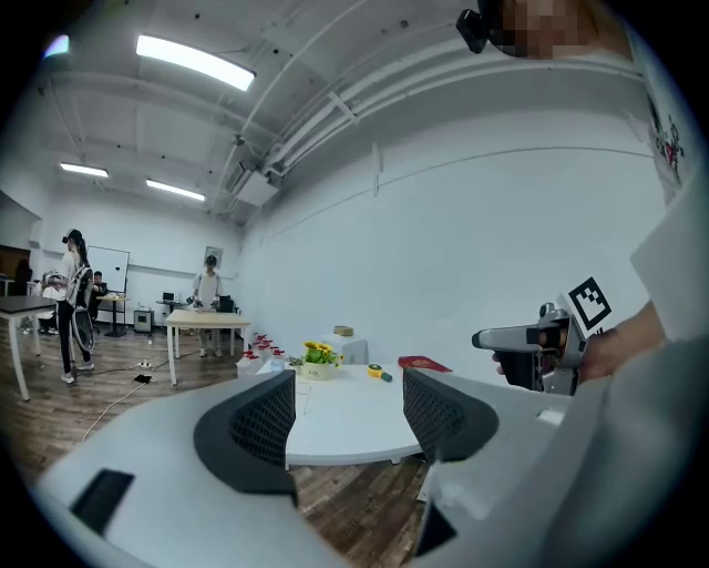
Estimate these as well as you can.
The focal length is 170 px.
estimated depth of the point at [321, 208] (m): 1.98
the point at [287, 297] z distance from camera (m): 2.26
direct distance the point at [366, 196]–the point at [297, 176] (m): 1.90
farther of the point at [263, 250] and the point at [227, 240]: point at [227, 240]
